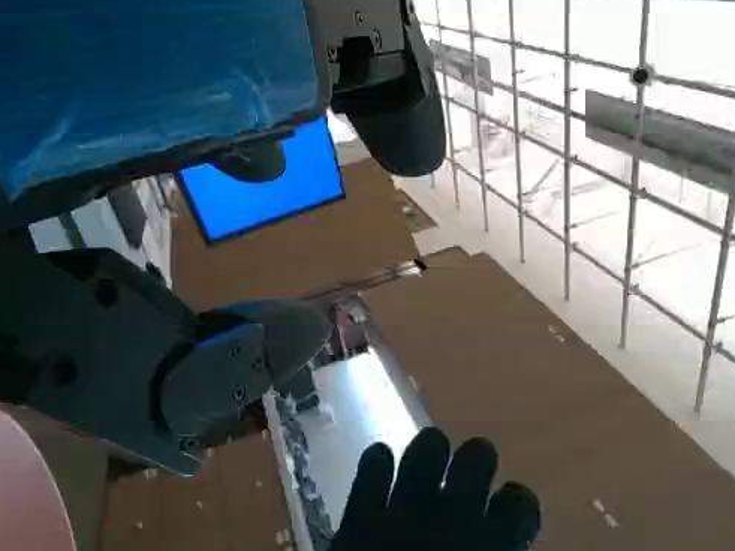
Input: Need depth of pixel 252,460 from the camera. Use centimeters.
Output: about 255.0 centimeters
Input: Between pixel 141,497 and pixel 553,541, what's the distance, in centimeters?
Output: about 165.4 centimeters
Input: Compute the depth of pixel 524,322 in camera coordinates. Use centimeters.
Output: about 328.5 centimeters
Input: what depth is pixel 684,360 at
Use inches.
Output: about 128.4 inches
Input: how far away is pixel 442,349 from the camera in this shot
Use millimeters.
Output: about 3182 millimeters
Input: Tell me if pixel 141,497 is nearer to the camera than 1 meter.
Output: no
